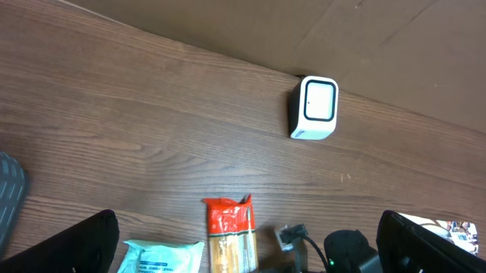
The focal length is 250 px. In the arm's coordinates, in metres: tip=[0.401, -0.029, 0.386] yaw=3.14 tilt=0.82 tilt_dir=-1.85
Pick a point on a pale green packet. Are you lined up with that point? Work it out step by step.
Pale green packet: pixel (153, 257)
Spot straight below the gripper: (183, 219)
Gap right in the picture ≈ -0.046 m
Gap up in the picture ≈ -0.060 m
Picture right, in the arm's axes = (cos(yaw), sin(yaw)) = (cos(3.14), sin(3.14)) = (-1.000, 0.002)
Picture up, in the arm's axes = (-sin(yaw), cos(yaw)) = (-0.002, -1.000)
Move = gap right × picture right + gap up × picture up = -0.046 × (-1.000, 0.002) + (-0.060) × (-0.002, -1.000) = (0.046, 0.060) m
Goal = tip + move = (0.401, -0.029) + (0.046, 0.060) = (0.447, 0.031) m
Length of the move = √(0.046² + 0.060²) = 0.076 m
Lined up (within 0.02 m)? 0.076 ≥ 0.02, so no
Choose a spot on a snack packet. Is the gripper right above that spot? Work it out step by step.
Snack packet: pixel (230, 214)
Spot straight below the gripper: (183, 219)
Gap right in the picture ≈ 0.087 m
Gap up in the picture ≈ 0.009 m
Picture right, in the arm's axes = (cos(yaw), sin(yaw)) = (cos(3.14), sin(3.14)) = (-1.000, 0.002)
Picture up, in the arm's axes = (-sin(yaw), cos(yaw)) = (-0.002, -1.000)
Move = gap right × picture right + gap up × picture up = 0.087 × (-1.000, 0.002) + 0.009 × (-0.002, -1.000) = (-0.087, -0.009) m
Goal = tip + move = (0.401, -0.029) + (-0.087, -0.009) = (0.314, -0.038) m
Length of the move = √((-0.087)² + (-0.009)²) = 0.087 m
Lined up (within 0.02 m)? 0.087 ≥ 0.02, so no
